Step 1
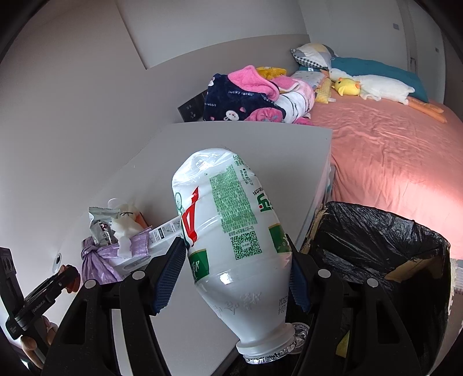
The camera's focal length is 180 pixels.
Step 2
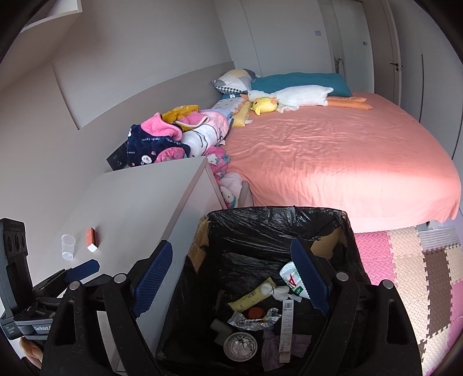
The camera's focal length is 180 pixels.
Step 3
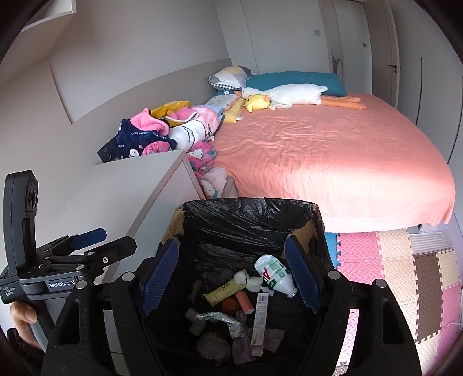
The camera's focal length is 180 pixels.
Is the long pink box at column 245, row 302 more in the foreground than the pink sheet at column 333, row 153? Yes.
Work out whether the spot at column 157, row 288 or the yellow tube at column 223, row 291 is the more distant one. The yellow tube at column 223, row 291.
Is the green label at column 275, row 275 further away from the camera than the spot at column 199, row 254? No.
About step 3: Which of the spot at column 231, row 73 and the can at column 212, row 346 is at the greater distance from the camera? The spot at column 231, row 73.
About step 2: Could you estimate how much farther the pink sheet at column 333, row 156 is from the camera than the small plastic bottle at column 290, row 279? 0.340 m.
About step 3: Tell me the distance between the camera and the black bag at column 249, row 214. 0.387 m.
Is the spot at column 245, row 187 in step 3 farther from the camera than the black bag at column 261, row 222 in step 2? Yes.
